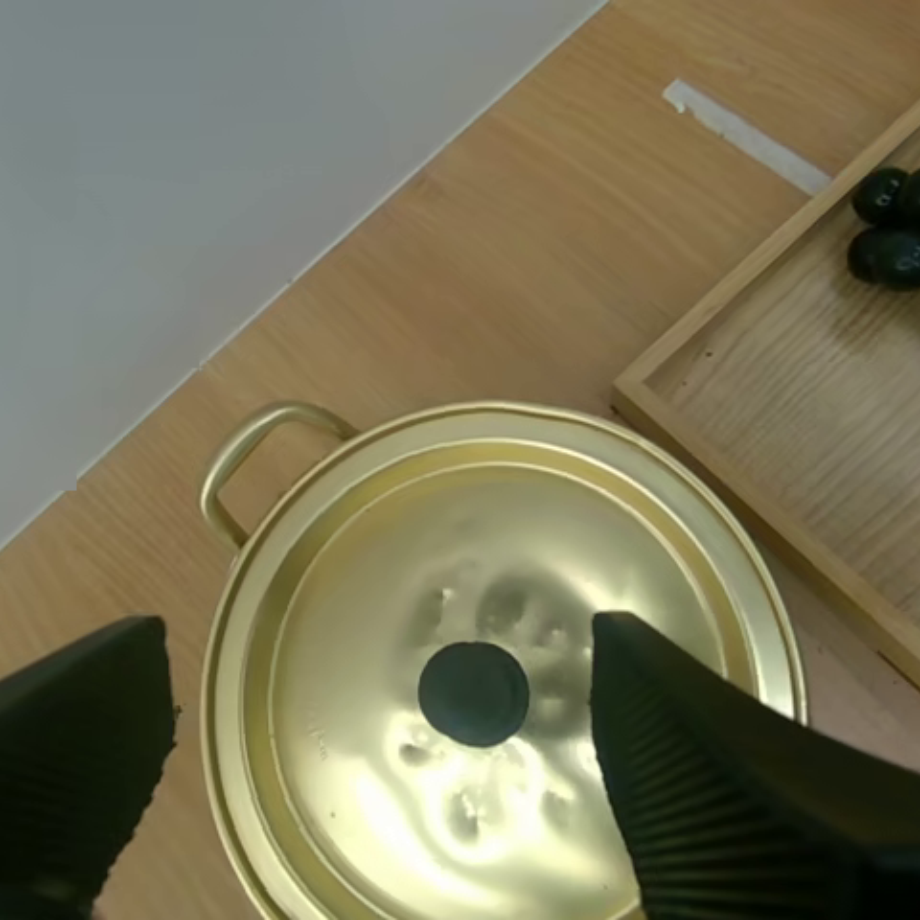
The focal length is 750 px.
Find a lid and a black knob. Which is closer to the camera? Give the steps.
Lid: pixel (409, 575), depth ≈ 22.0 cm
Black knob: pixel (472, 694), depth ≈ 18.4 cm
Compare the depths: 18.4 < 22.0
Answer: black knob
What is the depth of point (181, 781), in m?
0.292
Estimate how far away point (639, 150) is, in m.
0.334
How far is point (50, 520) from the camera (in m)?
0.339
